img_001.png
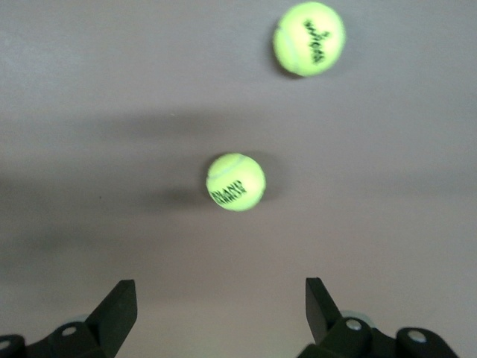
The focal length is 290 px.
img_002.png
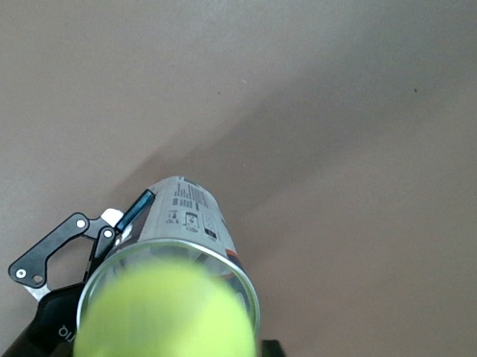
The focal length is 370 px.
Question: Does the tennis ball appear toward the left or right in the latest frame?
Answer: Left.

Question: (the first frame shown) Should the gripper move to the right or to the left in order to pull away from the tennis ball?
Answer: Left.

